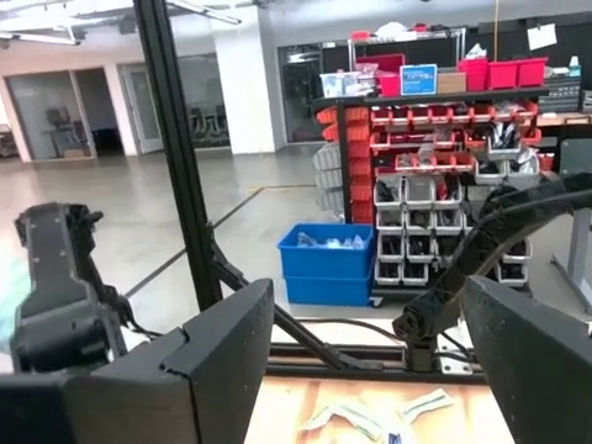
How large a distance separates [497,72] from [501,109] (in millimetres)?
180

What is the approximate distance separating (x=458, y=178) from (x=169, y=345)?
7.390ft

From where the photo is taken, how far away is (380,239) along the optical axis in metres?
2.325

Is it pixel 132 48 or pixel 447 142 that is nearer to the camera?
pixel 447 142

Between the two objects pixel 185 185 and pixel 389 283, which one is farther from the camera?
pixel 389 283

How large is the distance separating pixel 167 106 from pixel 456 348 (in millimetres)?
620

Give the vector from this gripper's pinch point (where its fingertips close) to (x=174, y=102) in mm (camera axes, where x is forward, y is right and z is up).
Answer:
(490, -195, 193)

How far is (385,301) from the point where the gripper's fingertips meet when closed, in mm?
2333

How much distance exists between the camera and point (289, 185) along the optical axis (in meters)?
5.019

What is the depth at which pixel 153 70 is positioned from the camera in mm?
583

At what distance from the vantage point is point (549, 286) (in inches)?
91.72

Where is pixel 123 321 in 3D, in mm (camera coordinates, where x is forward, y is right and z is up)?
(817, -338, -197)

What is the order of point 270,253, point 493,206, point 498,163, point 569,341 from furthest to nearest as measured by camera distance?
point 270,253 > point 498,163 > point 493,206 > point 569,341

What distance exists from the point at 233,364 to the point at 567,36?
5053 mm

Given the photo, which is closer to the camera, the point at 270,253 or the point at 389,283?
the point at 389,283

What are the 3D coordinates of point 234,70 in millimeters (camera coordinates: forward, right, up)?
(5689, -842, 2118)

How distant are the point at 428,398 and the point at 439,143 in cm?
172.3

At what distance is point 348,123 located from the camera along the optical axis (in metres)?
2.457

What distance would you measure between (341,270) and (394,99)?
3.278 ft

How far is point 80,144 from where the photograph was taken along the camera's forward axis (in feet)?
19.207

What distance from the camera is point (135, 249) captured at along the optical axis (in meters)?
3.634

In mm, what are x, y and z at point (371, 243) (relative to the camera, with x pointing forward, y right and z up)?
(2399, 464, -131)

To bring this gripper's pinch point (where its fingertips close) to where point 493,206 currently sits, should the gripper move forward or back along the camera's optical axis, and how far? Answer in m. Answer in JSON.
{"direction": "forward", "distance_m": 0.332}

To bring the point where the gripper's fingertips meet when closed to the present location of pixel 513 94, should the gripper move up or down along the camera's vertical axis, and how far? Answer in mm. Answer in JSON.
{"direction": "up", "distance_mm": 642}

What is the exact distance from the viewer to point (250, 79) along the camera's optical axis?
568.8 cm

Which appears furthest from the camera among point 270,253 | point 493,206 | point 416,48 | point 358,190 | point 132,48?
point 132,48

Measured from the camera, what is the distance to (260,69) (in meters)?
5.614
